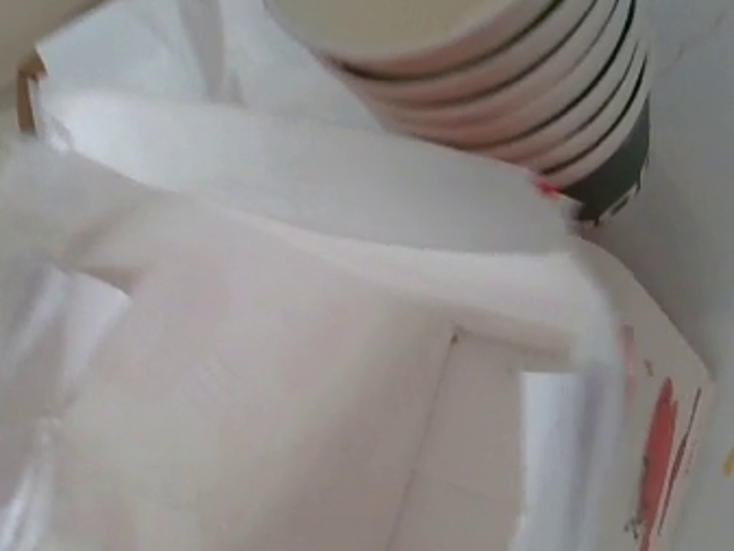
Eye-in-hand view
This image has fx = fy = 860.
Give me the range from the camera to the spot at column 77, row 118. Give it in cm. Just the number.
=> 16.6
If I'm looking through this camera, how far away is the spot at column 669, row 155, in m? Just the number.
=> 0.382
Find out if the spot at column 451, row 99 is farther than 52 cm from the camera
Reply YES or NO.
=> NO.
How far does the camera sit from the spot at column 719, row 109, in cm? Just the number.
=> 37.9
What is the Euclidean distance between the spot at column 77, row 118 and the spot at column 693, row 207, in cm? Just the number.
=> 28.1
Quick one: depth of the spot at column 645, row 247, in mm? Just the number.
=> 377
